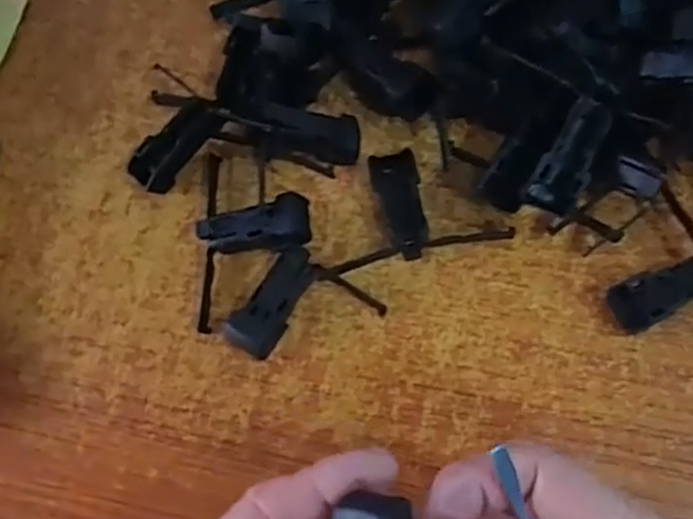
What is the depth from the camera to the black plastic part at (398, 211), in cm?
30.1
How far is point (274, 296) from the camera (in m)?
0.281
